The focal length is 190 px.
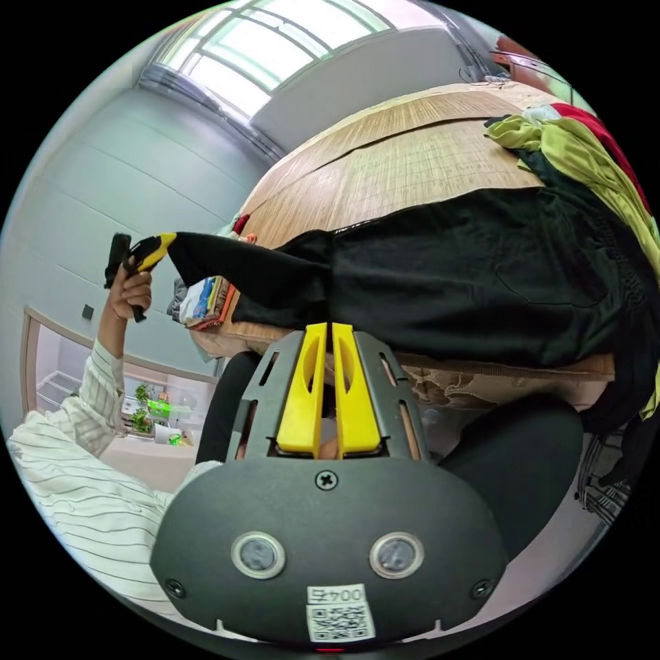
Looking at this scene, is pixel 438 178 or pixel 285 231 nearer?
pixel 438 178

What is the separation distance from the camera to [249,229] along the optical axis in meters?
0.864

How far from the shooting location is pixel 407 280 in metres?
0.246

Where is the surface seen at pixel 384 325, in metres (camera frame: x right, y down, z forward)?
(0.068, -0.013, 0.244)

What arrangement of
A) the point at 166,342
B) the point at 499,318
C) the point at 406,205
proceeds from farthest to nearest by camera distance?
the point at 166,342, the point at 406,205, the point at 499,318

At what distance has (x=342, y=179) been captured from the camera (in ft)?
1.618

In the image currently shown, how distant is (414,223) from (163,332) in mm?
1963

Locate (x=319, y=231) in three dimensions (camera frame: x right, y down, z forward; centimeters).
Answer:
(-2.9, -23.0, 38.9)

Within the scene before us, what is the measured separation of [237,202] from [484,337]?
2510 mm

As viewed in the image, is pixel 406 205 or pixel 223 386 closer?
pixel 406 205

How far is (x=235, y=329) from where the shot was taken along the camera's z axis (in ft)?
1.768

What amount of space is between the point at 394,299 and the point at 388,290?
1.8 cm

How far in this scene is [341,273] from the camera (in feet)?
1.076

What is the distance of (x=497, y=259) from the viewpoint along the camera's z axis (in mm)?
180

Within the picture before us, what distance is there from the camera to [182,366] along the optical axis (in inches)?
58.14

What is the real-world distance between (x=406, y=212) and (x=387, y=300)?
17.1 centimetres

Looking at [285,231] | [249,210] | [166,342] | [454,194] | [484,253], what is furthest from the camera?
[166,342]

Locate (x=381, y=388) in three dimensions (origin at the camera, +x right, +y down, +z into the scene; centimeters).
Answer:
(2.1, 2.2, 7.8)

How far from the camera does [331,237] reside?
1.267 feet

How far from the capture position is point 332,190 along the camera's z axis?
0.498 m

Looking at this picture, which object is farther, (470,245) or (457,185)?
(457,185)

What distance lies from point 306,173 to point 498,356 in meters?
0.991

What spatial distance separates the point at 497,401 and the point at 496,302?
0.450 feet
